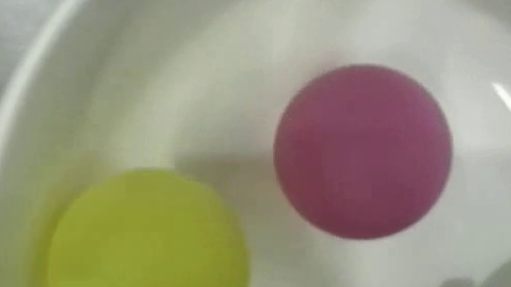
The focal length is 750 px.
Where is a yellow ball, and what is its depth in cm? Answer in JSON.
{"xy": [146, 275], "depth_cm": 14.1}
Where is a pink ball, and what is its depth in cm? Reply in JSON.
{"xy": [365, 152], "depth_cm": 18.2}
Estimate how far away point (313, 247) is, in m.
0.20
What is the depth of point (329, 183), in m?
0.19
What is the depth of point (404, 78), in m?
0.18
